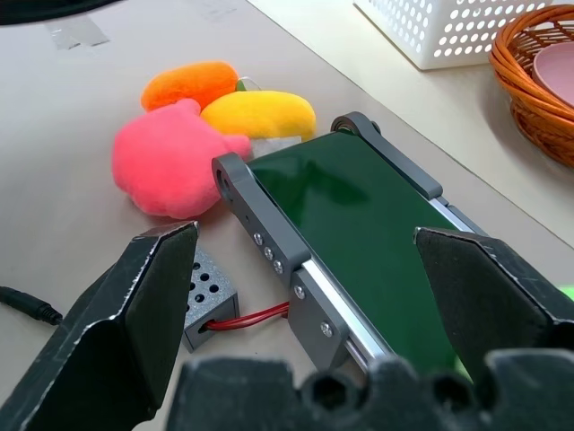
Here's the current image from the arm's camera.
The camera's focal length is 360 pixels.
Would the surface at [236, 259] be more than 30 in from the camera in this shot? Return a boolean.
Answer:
false
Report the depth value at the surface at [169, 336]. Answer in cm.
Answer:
approx. 7.6 cm
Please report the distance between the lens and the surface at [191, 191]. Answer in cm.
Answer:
approx. 24.8 cm
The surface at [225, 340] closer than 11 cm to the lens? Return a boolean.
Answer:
false
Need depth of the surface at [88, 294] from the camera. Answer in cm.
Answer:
approx. 6.1 cm
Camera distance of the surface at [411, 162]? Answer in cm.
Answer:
approx. 23.9 cm
